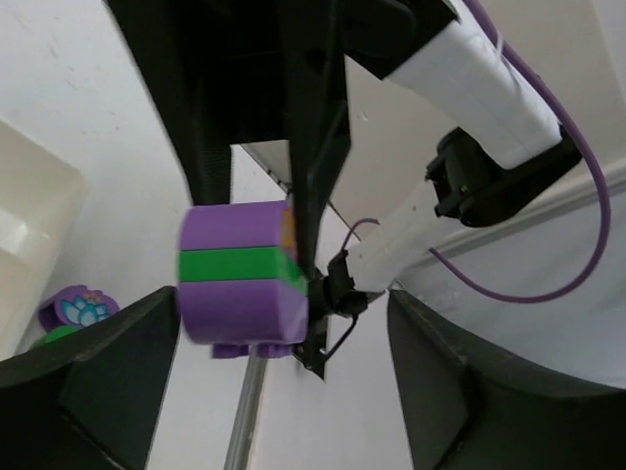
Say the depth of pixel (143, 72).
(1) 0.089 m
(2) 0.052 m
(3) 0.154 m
(3) 0.154 m
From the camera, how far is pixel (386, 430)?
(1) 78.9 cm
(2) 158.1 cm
(1) 78.9 cm
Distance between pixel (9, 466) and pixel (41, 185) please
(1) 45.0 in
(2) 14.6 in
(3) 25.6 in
(2) 14.6 in
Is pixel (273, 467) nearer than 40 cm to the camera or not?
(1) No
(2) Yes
(1) No
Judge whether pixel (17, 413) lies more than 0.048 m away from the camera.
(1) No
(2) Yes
(2) Yes
